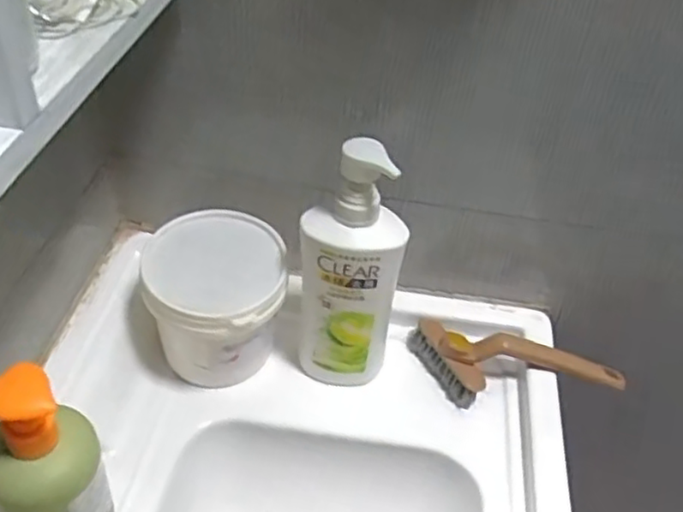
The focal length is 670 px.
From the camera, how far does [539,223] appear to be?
2.083 feet

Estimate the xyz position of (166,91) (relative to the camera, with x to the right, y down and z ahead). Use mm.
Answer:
(-154, -145, 595)

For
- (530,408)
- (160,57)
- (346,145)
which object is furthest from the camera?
(530,408)

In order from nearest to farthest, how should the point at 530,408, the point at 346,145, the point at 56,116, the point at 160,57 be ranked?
the point at 56,116 → the point at 346,145 → the point at 160,57 → the point at 530,408

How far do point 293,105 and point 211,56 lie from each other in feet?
0.26

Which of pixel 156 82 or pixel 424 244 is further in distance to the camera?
pixel 424 244

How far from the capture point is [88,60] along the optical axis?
36.4cm

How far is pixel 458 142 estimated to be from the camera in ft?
2.00

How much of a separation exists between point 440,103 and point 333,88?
0.311 feet

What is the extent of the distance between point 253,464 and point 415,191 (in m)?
0.29

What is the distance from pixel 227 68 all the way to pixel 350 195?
0.16 metres

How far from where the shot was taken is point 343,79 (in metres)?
0.57

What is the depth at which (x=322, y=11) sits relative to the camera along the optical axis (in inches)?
20.84

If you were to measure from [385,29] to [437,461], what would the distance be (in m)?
0.38

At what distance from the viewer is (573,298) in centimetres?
69.0

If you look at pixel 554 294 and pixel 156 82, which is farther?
pixel 554 294

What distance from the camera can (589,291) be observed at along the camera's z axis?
0.68 m

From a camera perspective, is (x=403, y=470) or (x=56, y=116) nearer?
(x=56, y=116)

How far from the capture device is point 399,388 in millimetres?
666

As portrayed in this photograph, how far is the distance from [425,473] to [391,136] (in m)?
0.31

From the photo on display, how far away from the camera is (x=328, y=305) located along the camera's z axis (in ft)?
1.87

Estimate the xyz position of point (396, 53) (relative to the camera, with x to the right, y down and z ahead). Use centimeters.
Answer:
(4.6, -16.9, 55.9)

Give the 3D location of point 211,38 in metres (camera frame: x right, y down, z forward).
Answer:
(-0.107, -0.179, 0.556)
